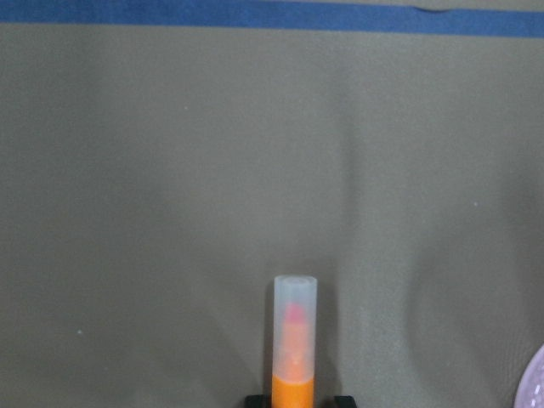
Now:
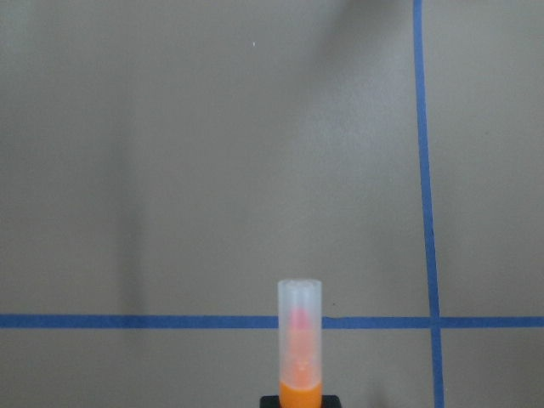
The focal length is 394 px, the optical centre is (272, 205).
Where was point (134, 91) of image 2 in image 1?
out of view
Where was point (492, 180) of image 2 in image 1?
out of view
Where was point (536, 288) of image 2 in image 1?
out of view
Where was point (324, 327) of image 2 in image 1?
[409, 34]
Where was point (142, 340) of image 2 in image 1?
[2, 51]
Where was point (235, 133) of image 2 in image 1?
out of view
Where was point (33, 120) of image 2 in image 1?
out of view
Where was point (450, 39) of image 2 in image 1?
out of view
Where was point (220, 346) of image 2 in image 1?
[176, 68]
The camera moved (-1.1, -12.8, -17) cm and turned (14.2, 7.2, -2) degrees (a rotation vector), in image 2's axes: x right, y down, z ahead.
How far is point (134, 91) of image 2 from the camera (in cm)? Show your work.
In image 1: out of view, so can't triangulate
Estimated depth: about 33.8 cm
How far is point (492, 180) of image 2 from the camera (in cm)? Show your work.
In image 1: out of view, so can't triangulate
Estimated depth: about 39.7 cm
